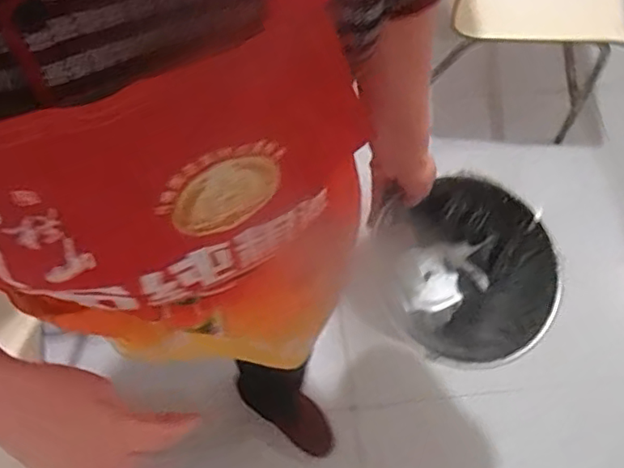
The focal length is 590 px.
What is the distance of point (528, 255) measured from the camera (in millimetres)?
792

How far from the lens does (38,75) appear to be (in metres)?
0.239

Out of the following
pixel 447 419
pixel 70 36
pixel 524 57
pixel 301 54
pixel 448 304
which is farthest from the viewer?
pixel 524 57

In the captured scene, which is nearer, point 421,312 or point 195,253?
point 195,253

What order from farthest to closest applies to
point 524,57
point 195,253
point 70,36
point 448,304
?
point 524,57 → point 448,304 → point 195,253 → point 70,36

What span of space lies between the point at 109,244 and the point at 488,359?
54.1cm

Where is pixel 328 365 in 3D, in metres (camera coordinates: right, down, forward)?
(0.037, 0.309, 1.388)

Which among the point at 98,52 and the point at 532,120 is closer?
the point at 98,52

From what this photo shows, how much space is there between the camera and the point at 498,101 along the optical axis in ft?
5.476

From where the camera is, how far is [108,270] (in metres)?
0.343

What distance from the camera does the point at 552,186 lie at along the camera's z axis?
169.3 centimetres

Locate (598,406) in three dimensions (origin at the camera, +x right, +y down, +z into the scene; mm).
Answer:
(728, 440, 1523)

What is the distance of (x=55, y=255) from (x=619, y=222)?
162.9 centimetres

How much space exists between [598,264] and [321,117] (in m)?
1.534

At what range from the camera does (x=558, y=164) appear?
169.5 centimetres

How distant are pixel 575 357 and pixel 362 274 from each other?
95.5 cm

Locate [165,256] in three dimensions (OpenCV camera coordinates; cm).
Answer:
(-8.8, 1.3, 35.2)

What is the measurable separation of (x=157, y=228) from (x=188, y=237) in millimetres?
29

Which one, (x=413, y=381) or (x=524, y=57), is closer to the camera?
(x=413, y=381)

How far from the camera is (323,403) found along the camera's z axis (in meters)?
1.341

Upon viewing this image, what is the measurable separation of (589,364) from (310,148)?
1482mm

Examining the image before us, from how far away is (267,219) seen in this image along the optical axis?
1.259ft

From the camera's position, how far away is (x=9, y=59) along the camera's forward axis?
9.23 inches
